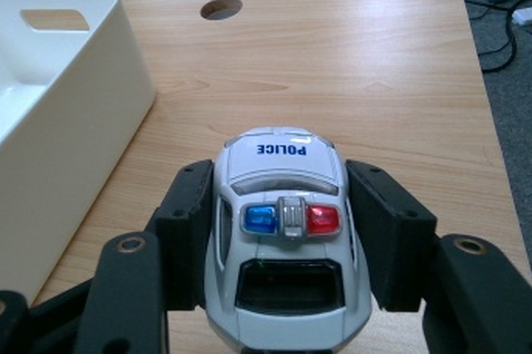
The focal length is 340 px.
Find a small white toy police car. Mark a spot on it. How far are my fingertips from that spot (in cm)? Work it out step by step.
Where the fingertips would meet: at (276, 187), depth ≈ 11.2 cm
Small white toy police car: at (288, 289), depth ≈ 7.5 cm
Forward = object depth - fingertip depth = 7.5 - 11.2 = -3.7 cm
Right of the fingertips ≈ 0.0 cm
Down from the fingertips ≈ 2.1 cm
Distance = √(forward² + right² + down²) = √((-3.7)² + 0.0² + 2.1²) = 4.3 cm
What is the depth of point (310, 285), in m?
0.075
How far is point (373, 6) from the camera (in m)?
0.341
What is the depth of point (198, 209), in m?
0.076
